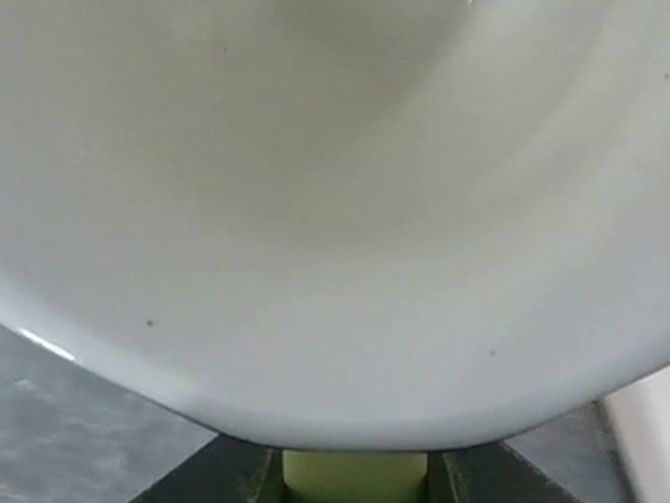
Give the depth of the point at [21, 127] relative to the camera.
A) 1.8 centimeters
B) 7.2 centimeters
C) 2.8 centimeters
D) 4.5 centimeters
B
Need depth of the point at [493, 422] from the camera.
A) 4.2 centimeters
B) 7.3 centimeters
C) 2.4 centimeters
B
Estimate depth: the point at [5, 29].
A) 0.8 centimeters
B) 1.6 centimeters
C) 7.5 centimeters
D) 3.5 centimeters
C
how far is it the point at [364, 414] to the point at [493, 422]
1.1 centimeters
